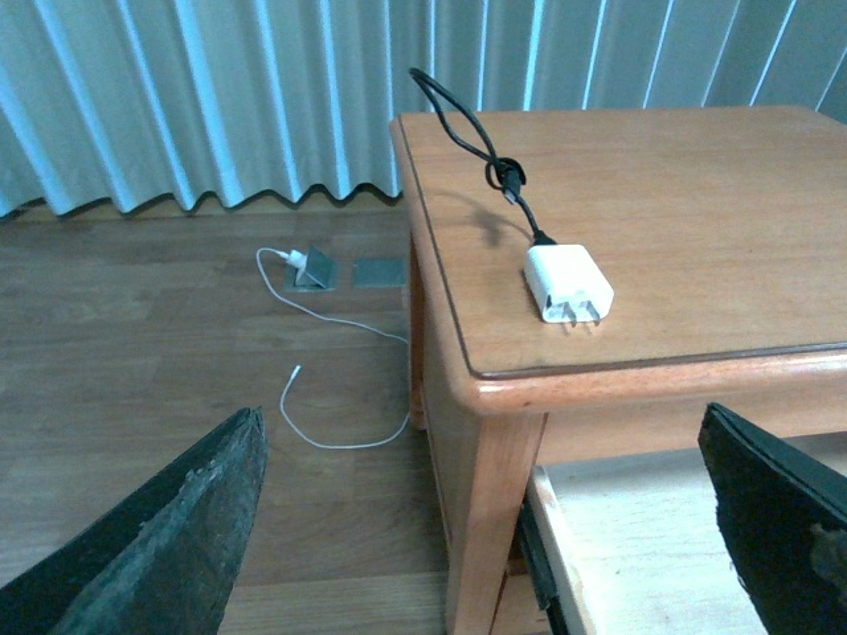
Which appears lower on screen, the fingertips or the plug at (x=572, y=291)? The fingertips are lower in the picture.
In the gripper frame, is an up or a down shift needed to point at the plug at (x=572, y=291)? Shift down.
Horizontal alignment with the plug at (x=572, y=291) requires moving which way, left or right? Easy: right.
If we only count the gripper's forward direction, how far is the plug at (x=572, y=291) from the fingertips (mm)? About 184 mm, forward only.
